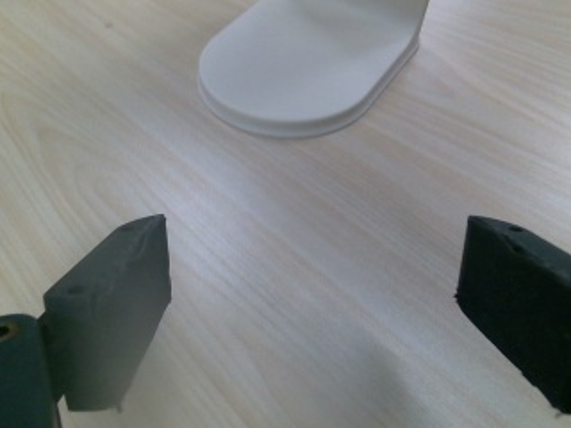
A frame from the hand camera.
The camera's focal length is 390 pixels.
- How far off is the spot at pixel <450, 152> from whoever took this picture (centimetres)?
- 19.9 cm
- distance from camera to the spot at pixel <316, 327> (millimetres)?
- 143 mm
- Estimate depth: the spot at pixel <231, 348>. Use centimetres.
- 13.6 cm
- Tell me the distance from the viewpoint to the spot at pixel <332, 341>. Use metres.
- 0.140 m
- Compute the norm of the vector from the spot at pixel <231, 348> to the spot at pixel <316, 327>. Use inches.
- 1.3 in
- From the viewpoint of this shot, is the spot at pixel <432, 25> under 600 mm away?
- Yes
